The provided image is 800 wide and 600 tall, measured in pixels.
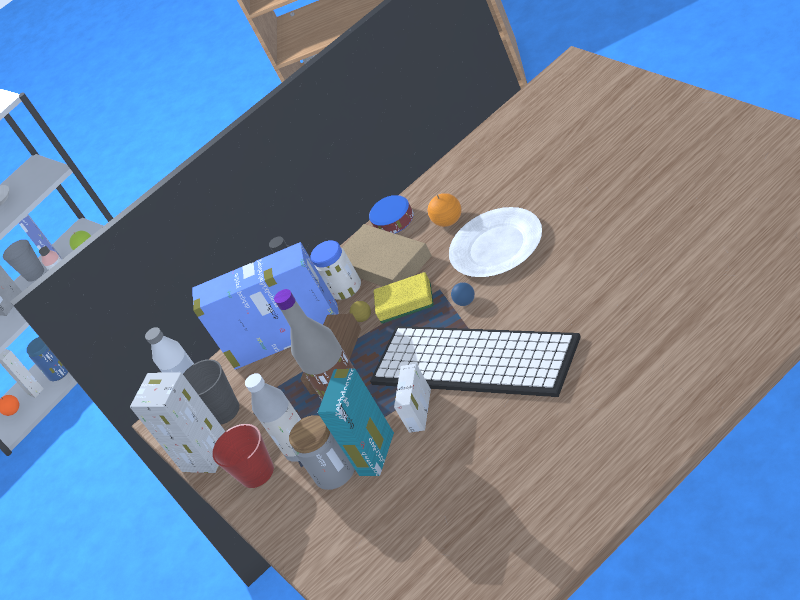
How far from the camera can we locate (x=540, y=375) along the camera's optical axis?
2120 millimetres

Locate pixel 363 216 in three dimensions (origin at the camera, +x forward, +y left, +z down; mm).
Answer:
(2966, 84, -192)

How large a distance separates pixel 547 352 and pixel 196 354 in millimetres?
969

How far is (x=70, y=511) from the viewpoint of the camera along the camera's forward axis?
3.620 m

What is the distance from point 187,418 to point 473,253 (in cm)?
61.6

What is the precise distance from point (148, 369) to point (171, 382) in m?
0.595

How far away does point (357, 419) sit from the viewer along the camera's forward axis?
206.6 centimetres

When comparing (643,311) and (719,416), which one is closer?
(719,416)

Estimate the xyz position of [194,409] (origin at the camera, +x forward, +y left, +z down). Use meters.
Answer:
(2.227, 0.356, 0.189)

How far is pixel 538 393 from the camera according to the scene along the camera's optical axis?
6.908 feet

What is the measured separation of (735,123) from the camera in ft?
7.869

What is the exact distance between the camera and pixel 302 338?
2088 mm

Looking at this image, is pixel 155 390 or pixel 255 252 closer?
pixel 155 390

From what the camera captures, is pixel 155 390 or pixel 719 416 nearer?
pixel 719 416

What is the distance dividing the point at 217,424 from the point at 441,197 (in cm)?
61.2

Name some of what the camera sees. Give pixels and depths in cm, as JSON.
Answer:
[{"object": "jar", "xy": [336, 269], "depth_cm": 241.4}, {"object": "cup", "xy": [213, 389], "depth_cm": 228.8}]

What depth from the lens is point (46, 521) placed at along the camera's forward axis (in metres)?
3.629

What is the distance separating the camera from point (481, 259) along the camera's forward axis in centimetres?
239.6
